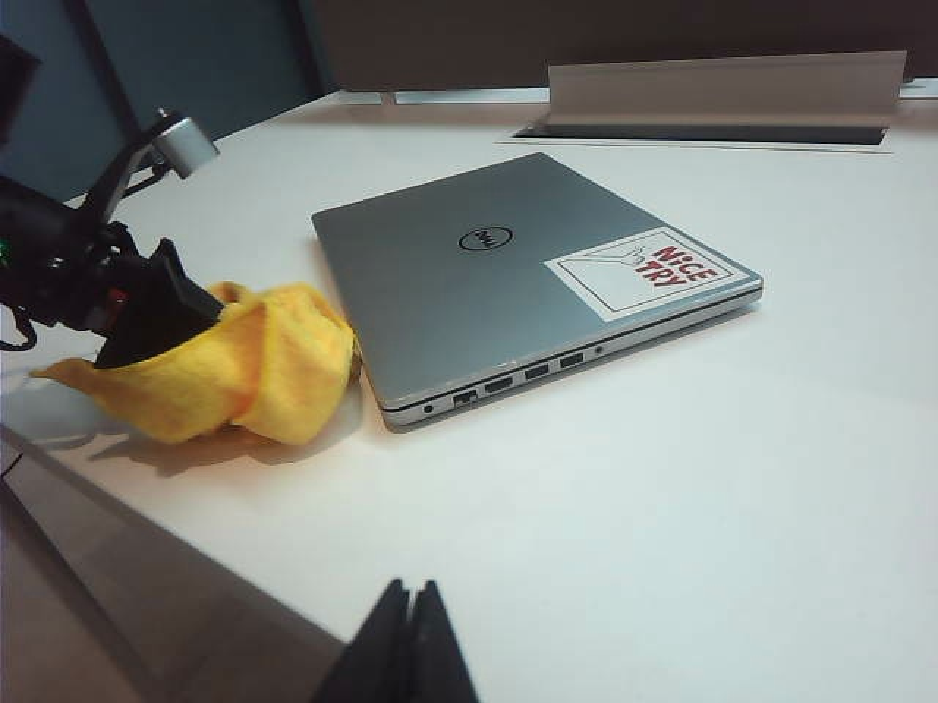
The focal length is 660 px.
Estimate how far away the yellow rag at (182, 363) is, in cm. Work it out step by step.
True span ≈ 14.2 cm
Endpoints: (56, 363), (352, 363)
Span in the image = 352 − 56 = 296 px
Distance from the camera = focal length × true span / span in the image = 660 × 14.2 / 296 = 31.7 cm
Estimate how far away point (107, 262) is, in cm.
33.6
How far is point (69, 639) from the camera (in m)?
1.196
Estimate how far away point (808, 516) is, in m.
0.262
